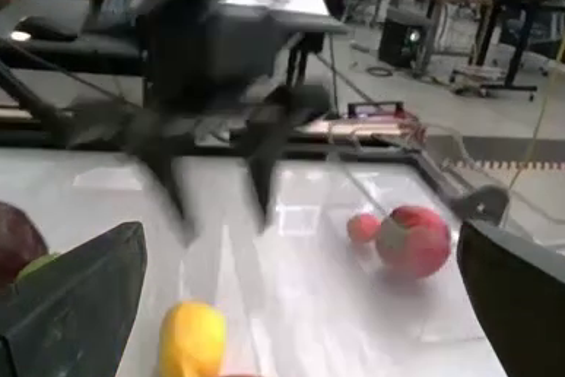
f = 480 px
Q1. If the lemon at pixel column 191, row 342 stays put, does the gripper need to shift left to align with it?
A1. yes

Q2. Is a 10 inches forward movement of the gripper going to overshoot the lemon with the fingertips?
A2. yes

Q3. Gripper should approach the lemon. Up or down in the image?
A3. down

